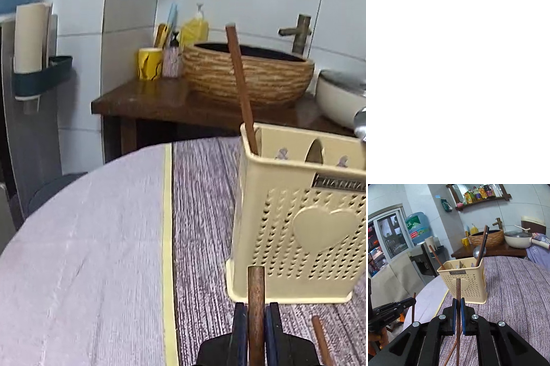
range to the cream perforated utensil caddy at x=322, y=227 - 9.3 inches.
the spot at x=72, y=143 depth - 39.9 inches.
the spot at x=125, y=78 camera depth - 40.7 inches.
depth of the spot at x=195, y=337 - 10.1 inches.
the spot at x=9, y=270 depth value - 12.5 inches.
range to the spot at x=222, y=238 - 14.8 inches.
